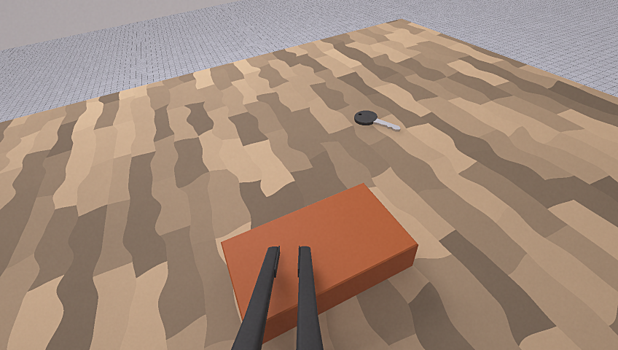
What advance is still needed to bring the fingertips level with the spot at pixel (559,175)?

7.3 centimeters.

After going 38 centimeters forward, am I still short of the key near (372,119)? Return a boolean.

False

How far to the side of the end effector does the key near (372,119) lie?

8.4 centimeters right.

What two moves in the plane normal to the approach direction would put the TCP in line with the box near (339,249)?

3.0 centimeters right; 0.3 centimeters down.

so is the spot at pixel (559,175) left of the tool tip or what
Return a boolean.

False

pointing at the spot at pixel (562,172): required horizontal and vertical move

22.4 centimeters right; 2.9 centimeters up.

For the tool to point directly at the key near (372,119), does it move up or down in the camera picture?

Up.

